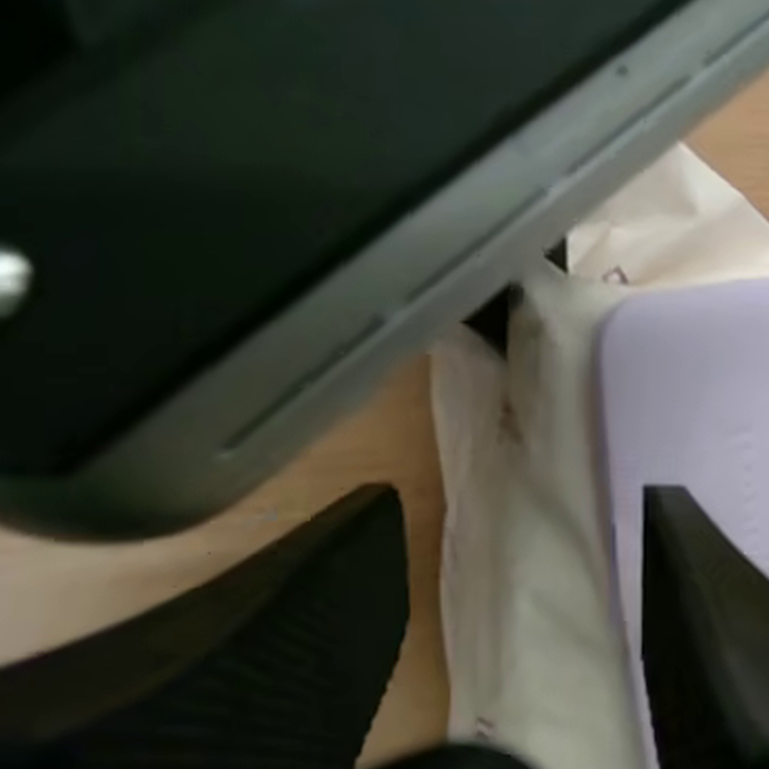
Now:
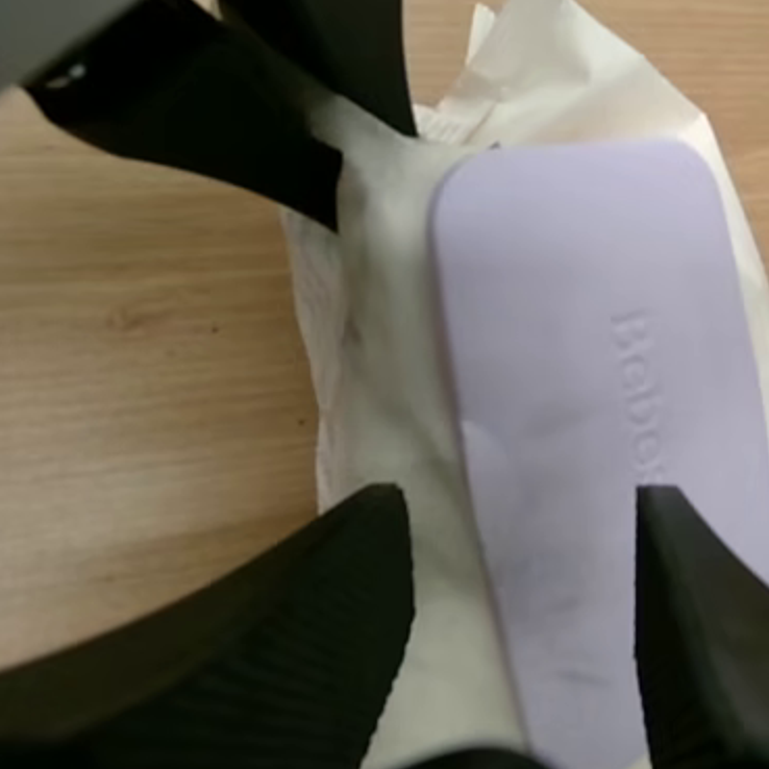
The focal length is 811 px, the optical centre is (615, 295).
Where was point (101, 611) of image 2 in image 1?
hidden
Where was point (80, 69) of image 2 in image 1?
moved
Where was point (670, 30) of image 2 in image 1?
[745, 149]
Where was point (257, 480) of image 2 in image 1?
hidden
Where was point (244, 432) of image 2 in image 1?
hidden
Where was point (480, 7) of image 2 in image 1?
hidden
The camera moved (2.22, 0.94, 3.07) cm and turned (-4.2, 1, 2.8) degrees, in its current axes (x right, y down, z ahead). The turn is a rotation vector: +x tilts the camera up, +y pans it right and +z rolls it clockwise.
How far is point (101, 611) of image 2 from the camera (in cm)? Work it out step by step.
Same point in image 1: hidden, so can't triangulate
Estimated depth ≈ 18.6 cm
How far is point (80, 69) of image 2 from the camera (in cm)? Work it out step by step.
Same point in image 1: it moved, so can't triangulate
Estimated depth ≈ 10.2 cm
